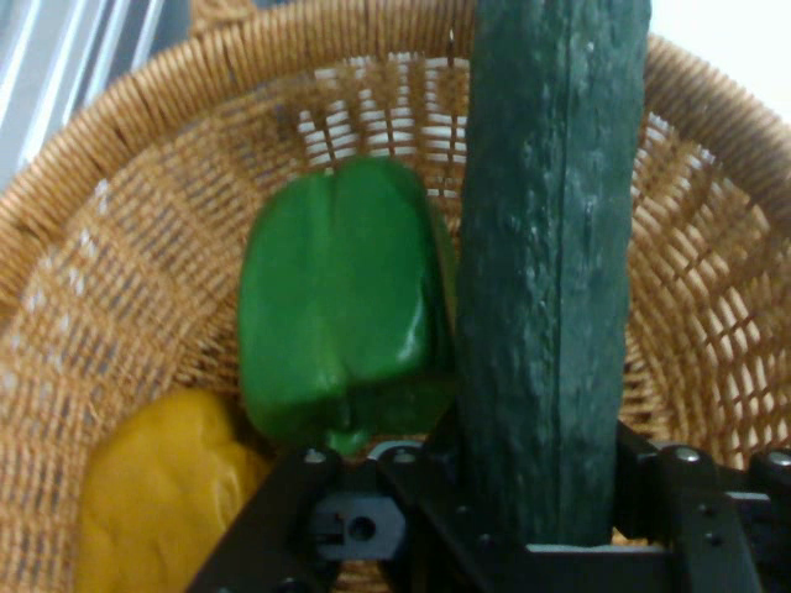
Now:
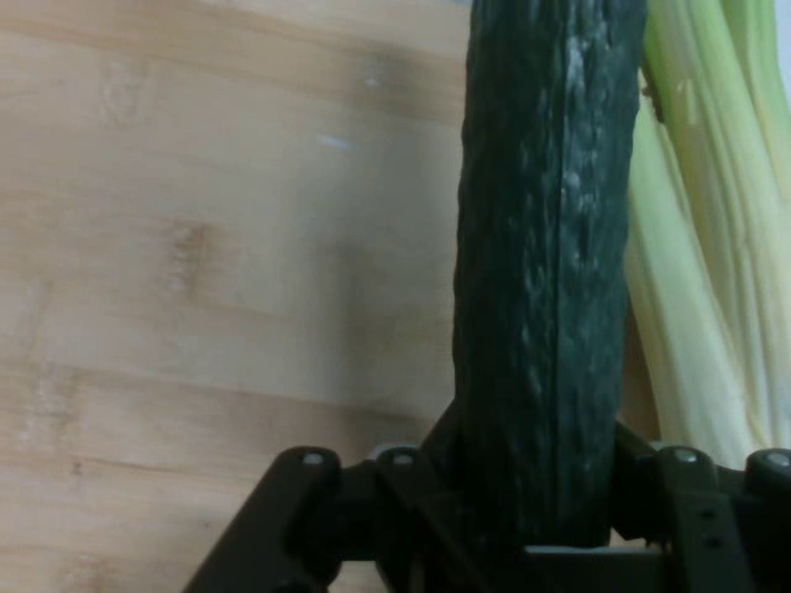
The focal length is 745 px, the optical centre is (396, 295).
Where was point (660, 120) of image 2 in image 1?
out of view
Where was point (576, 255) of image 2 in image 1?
moved
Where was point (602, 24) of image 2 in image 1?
moved
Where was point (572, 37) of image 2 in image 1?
moved
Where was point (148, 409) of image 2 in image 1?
out of view
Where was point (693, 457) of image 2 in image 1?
on the gripper
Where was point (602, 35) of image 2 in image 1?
moved
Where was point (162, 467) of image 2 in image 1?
out of view
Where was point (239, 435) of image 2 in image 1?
out of view
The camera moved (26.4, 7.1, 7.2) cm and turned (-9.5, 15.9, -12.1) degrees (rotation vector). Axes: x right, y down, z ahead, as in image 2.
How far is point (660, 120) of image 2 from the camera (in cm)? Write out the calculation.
In image 1: out of view, so can't triangulate
Depth by eye ≈ 22.9 cm
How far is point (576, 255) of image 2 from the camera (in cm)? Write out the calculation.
In image 1: it moved, so can't triangulate
Depth by eye ≈ 12.9 cm
